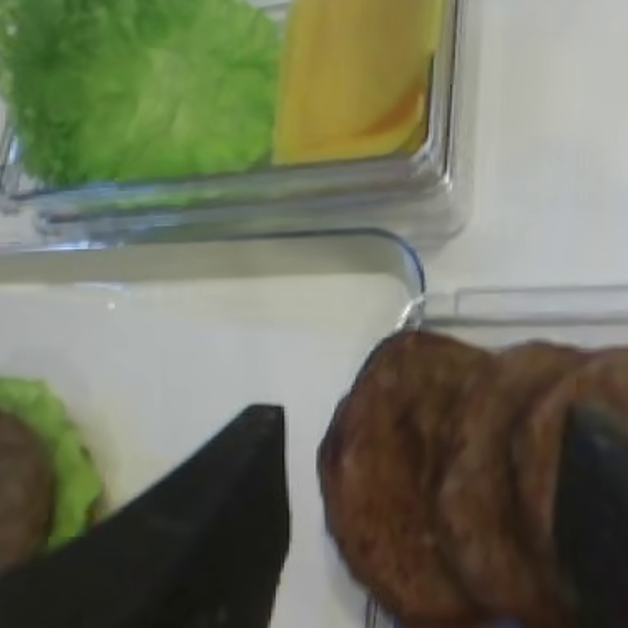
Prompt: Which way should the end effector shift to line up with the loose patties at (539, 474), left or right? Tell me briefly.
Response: The loose patties at (539, 474)? right.

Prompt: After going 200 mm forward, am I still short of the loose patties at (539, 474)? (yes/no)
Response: No.

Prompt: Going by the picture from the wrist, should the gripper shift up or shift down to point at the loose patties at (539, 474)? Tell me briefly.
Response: Down in the wrist-cam view.

